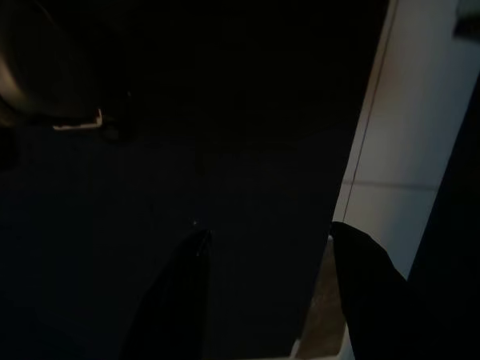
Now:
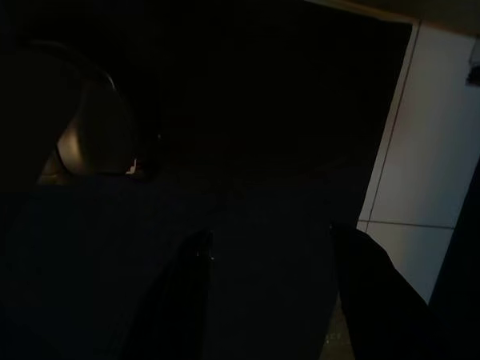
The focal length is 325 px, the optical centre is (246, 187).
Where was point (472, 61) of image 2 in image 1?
[459, 11]
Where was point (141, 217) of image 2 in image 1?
[118, 182]
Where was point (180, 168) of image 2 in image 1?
[156, 130]
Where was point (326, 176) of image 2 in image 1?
[307, 137]
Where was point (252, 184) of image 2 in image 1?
[232, 146]
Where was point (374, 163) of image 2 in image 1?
[356, 123]
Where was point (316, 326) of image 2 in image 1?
[301, 290]
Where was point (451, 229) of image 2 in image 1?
[435, 191]
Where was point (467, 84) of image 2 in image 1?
[453, 37]
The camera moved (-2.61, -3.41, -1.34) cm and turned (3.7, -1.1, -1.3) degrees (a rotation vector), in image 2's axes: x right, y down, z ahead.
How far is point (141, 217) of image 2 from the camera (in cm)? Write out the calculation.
Same point in image 1: (118, 182)
Lens distortion: small
With the camera's turn undone = (118, 182) rotated by (-3.7, 1.1, 1.3) degrees = (125, 200)
Parallax in y = 200 - 217 = -17 px
Pixels from centre = 200 - 187 = 13 px
Depth = (focal length × move down - pixels from centre × move ahead) / parallax = (325 × (-3.41) - 13 × (-1.34)) / (-17) = (-1108.25 - (-17.42)) / (-17) = -1090.83 / (-17) = 64.2 cm
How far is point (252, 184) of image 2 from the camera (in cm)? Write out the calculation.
Same point in image 1: (232, 146)
Lens distortion: small
With the camera's turn undone = (232, 146) rotated by (-3.7, 1.1, 1.3) degrees = (239, 167)
Parallax in y = 167 - 184 = -17 px
Pixels from centre = 167 - 187 = -20 px
Depth = (focal length × move down - pixels from centre × move ahead) / parallax = (325 × (-3.41) - (-20) × (-1.34)) / (-17) = (-1108.25 - 26.8) / (-17) = -1135.05 / (-17) = 66.8 cm
